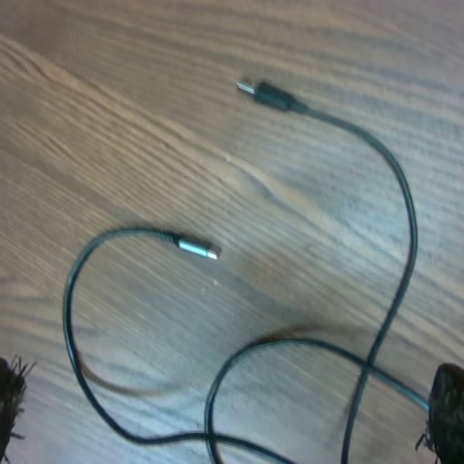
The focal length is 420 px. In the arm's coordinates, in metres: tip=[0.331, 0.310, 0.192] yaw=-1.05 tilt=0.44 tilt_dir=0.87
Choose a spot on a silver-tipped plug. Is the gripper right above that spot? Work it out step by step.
Silver-tipped plug: at (199, 248)
Where the gripper would land: (276, 275)
Offset right in the picture ≈ -0.055 m
Offset up in the picture ≈ 0.019 m
Picture right, in the arm's axes = (cos(yaw), sin(yaw)) = (cos(-1.05), sin(-1.05)) = (0.498, -0.867)
Picture up, in the arm's axes = (-sin(yaw), cos(yaw)) = (0.867, 0.498)
Move = offset right * picture right + offset up * picture up = -0.055 * (0.498, -0.867) + 0.019 * (0.867, 0.498) = (-0.011, 0.057) m
Target = tip + move = (0.331, 0.310) + (-0.011, 0.057) = (0.320, 0.367) m
Distance to move = sqrt((-0.011)^2 + 0.057^2) = 0.058 m
Lined up (within 0.02 m)? 0.058 >= 0.02, so no
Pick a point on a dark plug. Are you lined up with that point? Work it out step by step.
Dark plug: at (264, 94)
Where the gripper would land: (276, 275)
Offset right in the picture ≈ -0.008 m
Offset up in the picture ≈ 0.126 m
Picture right, in the arm's axes = (cos(yaw), sin(yaw)) = (cos(-1.05), sin(-1.05)) = (0.498, -0.867)
Picture up, in the arm's axes = (-sin(yaw), cos(yaw)) = (0.867, 0.498)
Move = offset right * picture right + offset up * picture up = -0.008 * (0.498, -0.867) + 0.126 * (0.867, 0.498) = (0.105, 0.070) m
Target = tip + move = (0.331, 0.310) + (0.105, 0.070) = (0.436, 0.380) m
Distance to move = sqrt(0.105^2 + 0.070^2) = 0.126 m
Lined up (within 0.02 m)? 0.126 >= 0.02, so no
